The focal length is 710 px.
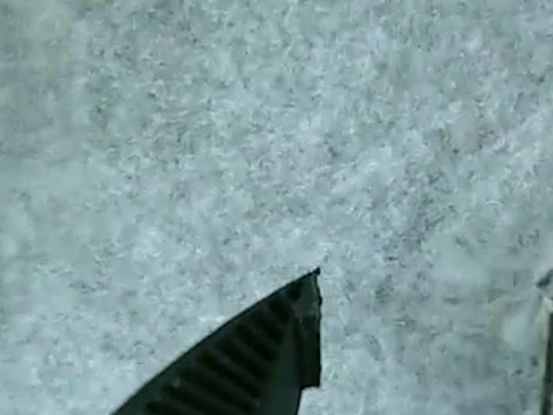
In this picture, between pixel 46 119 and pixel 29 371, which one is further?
pixel 29 371

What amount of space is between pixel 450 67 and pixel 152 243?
7.8cm

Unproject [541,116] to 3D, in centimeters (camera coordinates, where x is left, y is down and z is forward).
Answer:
(-5.4, -1.9, 14.1)

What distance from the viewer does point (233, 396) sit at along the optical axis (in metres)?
0.101

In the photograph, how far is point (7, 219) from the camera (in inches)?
6.85

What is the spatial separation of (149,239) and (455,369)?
0.077 meters

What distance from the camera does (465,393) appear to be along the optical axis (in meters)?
0.168

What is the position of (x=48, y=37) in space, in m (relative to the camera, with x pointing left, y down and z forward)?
(0.047, -0.036, 0.155)

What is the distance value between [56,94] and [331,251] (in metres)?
0.068

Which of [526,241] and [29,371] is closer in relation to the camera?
[526,241]

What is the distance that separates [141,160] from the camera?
16.2 centimetres

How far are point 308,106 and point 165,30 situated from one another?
3.3 centimetres

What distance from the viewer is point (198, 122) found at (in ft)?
0.512

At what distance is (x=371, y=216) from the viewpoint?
0.513 ft

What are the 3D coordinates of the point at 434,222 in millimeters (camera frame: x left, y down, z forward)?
(-35, 3, 154)

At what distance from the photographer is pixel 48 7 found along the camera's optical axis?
15.3 cm

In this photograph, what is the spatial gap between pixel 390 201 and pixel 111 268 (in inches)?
2.66

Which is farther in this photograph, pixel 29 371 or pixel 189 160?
pixel 29 371

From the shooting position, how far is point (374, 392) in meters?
0.173

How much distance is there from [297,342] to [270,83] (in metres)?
0.057

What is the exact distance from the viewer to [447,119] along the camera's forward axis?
0.145 meters
